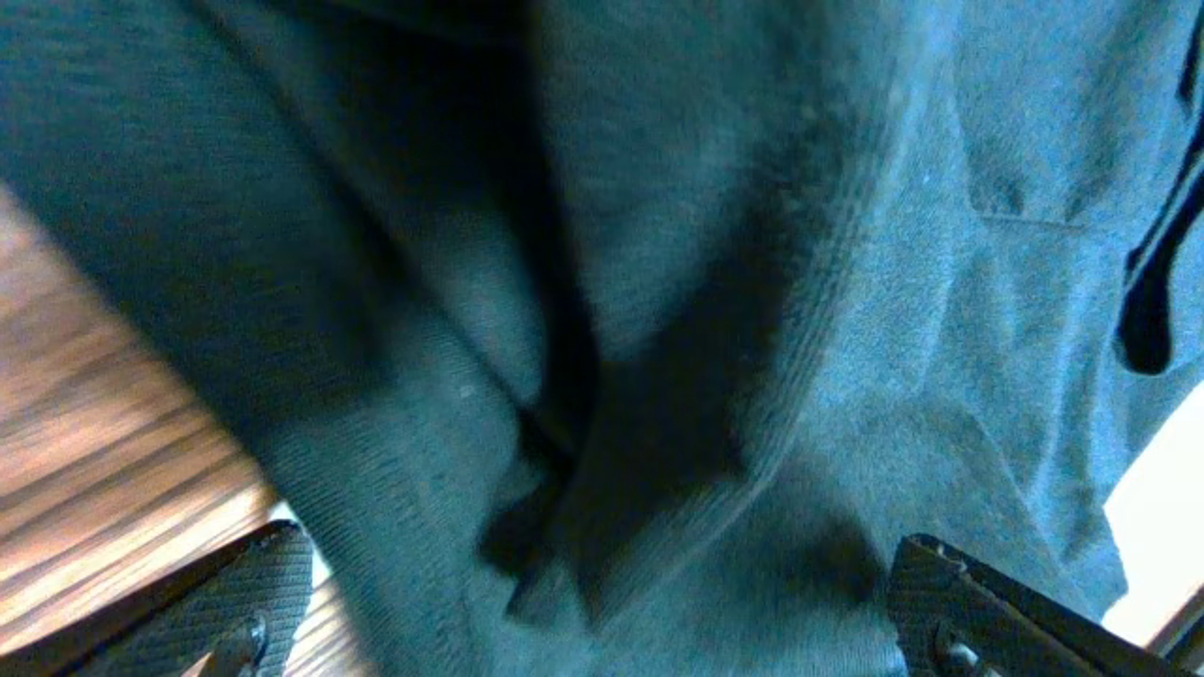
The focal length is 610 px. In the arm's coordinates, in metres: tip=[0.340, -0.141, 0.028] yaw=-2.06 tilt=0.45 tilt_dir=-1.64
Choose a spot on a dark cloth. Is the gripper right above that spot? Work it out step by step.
Dark cloth: at (663, 298)
Where the gripper would land: (532, 460)
Gap right in the image ≈ 0.013 m
Gap up in the image ≈ 0.039 m
Image right, in the arm's axes = (cos(yaw), sin(yaw)) = (cos(-2.06), sin(-2.06)) = (-0.470, -0.883)
Image up, in the arm's axes = (-sin(yaw), cos(yaw)) = (0.883, -0.470)
Move = gap right × image right + gap up × image up = 0.013 × (-0.470, -0.883) + 0.039 × (0.883, -0.470) = (0.028, -0.030) m
Goal = tip + move = (0.340, -0.141) + (0.028, -0.030) = (0.368, -0.171) m
Length of the move = √(0.028² + (-0.030)²) = 0.041 m
Lined up (within 0.02 m)? 0.041 ≥ 0.02, so no
